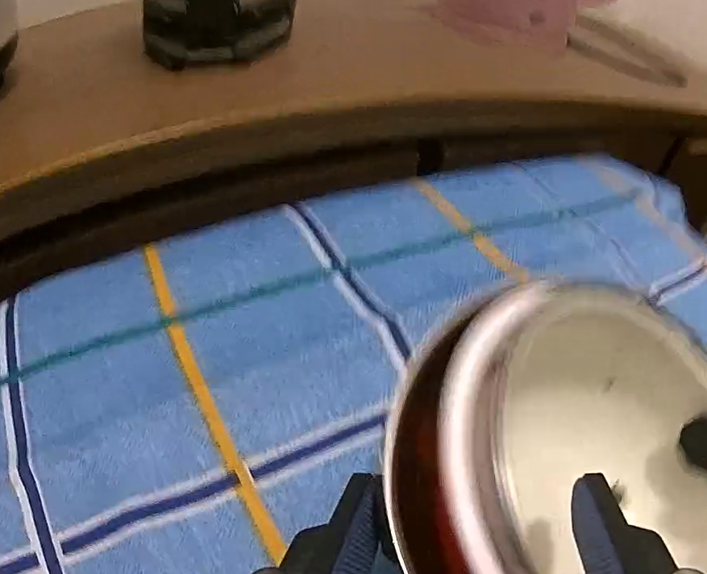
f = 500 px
The spot at pixel [444, 413] and the spot at pixel [653, 230]: which one is nearer to the camera?
The spot at pixel [444, 413]

quick q: the spot at pixel [405, 122] farther from cam than the spot at pixel [444, 560]? Reply YES or NO.
YES

In terms of distance from the camera, does the spot at pixel [105, 239] exceed the spot at pixel [412, 106]? Reply YES or NO.
NO

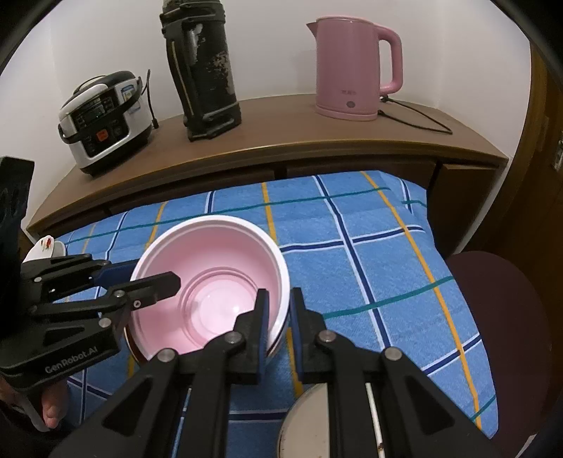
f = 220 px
The spot at pixel [189, 101] and the spot at pixel [335, 103]: which one is nearer to the camera?
The spot at pixel [189, 101]

quick q: the spot at pixel [194, 282] farther from cam than the spot at pixel [330, 60]? Reply YES or NO.
NO

In terms of distance from the camera, does the spot at pixel [242, 318] exceed the spot at pixel [399, 297]? Reply YES or NO.
NO

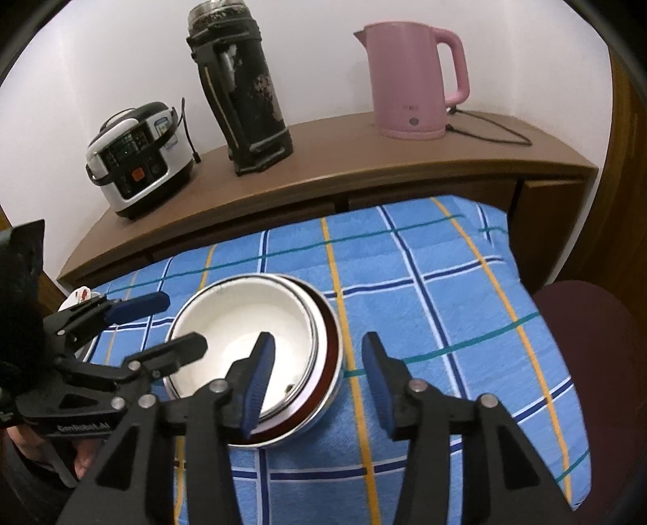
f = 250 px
The spot at pixel [451, 306] and the spot at pixel [458, 102]: which one is nearer to the camera?
The spot at pixel [451, 306]

quick q: the spot at pixel [494, 113] farther from cam than the spot at pixel [168, 264]? Reply YES or NO.
YES

In terms of distance from the camera, does the spot at pixel [151, 182] exceed the spot at pixel [383, 468]? Reply YES or NO.
YES

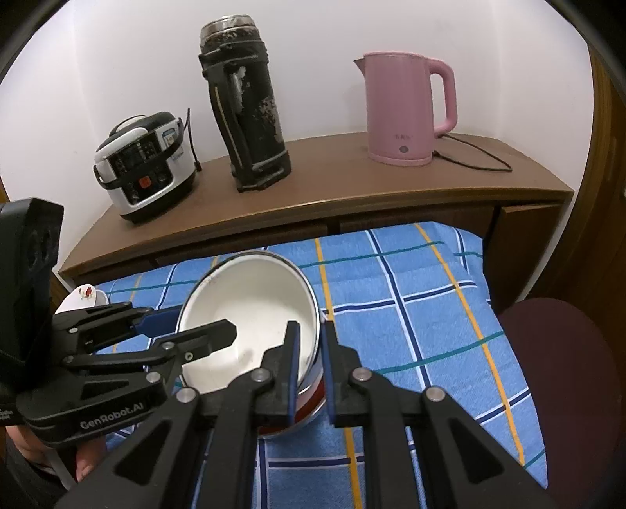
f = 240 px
The spot at pixel [431, 453] and the spot at pixel [310, 412]: which one is nearer to the camera?
The spot at pixel [431, 453]

quick q: the spot at pixel [479, 338] farther from cam than the spot at pixel [144, 238]? Reply YES or NO.
NO

In terms of distance from the camera, does the spot at pixel [228, 218] exceed the spot at pixel [180, 395]? Reply YES or NO.
YES

